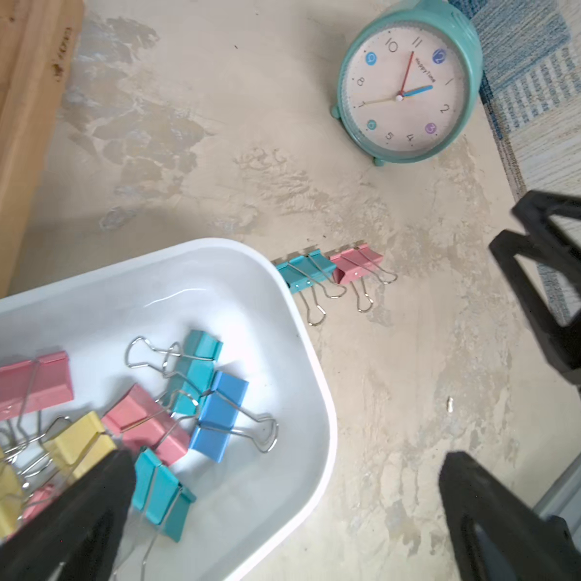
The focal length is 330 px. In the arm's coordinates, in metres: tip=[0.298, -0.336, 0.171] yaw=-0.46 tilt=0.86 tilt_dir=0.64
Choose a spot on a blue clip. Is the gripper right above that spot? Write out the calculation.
Blue clip: pixel (162, 499)
Where the gripper would land: (192, 418)
Error right in the image ≈ -0.015 m
Error up in the image ≈ -0.042 m
Image right, in the arm's axes = (cos(yaw), sin(yaw)) = (cos(-0.46), sin(-0.46)) = (0.896, -0.444)
Image up, in the arm's axes = (-sin(yaw), cos(yaw)) = (0.444, 0.896)
Move = error right × image right + error up × image up = -0.015 × (0.896, -0.444) + (-0.042) × (0.444, 0.896) = (-0.032, -0.031) m
Goal = tip + move = (0.298, -0.336) + (-0.032, -0.031) = (0.266, -0.367) m
Length of the move = √((-0.032)² + (-0.031)²) = 0.045 m
Lined up (within 0.02 m)? 0.045 ≥ 0.02, so no
